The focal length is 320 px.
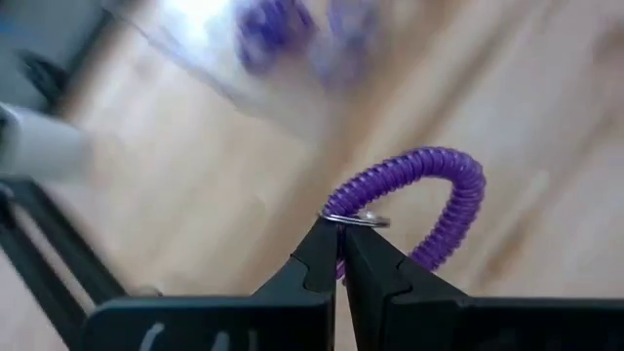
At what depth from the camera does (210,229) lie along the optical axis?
32.2 centimetres

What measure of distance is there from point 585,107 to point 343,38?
0.207 metres

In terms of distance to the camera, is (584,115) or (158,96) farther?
(158,96)

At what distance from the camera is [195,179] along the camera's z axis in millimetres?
334

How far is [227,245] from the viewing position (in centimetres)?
31.3

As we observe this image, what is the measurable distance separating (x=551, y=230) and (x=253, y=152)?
0.865 feet

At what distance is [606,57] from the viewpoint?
24.1cm

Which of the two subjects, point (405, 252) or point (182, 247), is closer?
point (405, 252)

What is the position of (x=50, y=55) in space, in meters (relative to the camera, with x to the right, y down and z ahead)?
(-0.324, -0.151, 0.383)

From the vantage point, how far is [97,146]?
381 millimetres

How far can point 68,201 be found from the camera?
0.383 metres

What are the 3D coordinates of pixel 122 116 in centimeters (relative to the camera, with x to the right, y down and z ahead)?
(-23.1, -7.5, 37.6)

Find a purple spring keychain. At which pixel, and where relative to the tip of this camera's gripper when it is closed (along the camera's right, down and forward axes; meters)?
(466,200), offset (0.042, -0.012, -0.001)

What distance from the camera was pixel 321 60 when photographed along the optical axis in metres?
0.309

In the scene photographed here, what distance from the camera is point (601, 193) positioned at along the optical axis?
0.760 feet

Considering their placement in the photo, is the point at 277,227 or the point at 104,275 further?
the point at 104,275

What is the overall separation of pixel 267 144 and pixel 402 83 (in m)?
0.140

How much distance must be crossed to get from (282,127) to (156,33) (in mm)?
209
